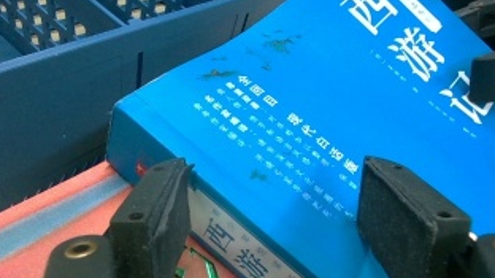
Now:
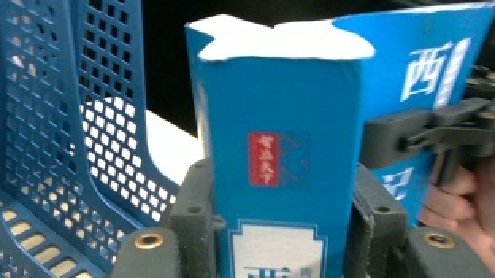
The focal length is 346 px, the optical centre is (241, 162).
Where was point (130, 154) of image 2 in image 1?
out of view
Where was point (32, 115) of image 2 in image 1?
out of view
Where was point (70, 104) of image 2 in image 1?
out of view
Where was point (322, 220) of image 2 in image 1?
moved
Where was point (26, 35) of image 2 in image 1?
out of view
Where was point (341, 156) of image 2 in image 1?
moved
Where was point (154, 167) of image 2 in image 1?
out of view
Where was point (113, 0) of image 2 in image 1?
out of view
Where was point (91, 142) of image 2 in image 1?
out of view
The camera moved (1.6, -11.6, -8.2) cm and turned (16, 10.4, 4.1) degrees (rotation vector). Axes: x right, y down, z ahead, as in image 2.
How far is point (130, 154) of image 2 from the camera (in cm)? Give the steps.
In image 1: out of view, so can't triangulate
Depth by eye: about 40.5 cm
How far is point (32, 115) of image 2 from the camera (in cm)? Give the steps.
In image 1: out of view, so can't triangulate
Depth by eye: about 33.4 cm
